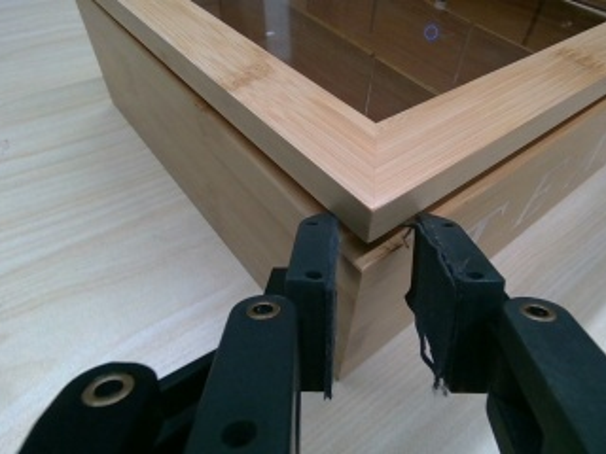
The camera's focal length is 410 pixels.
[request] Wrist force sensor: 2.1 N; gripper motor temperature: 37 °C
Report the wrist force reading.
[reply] 2.1 N
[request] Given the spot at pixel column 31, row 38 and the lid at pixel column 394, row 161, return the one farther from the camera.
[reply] The spot at pixel column 31, row 38
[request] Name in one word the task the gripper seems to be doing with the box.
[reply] Opening
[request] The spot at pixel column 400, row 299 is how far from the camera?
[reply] 13.9 centimetres
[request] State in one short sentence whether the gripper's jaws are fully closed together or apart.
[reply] The gripper's jaws are apart.
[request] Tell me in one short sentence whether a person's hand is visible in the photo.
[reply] No, there is no hand in view.
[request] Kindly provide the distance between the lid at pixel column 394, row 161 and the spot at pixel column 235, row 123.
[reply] 5.4 centimetres
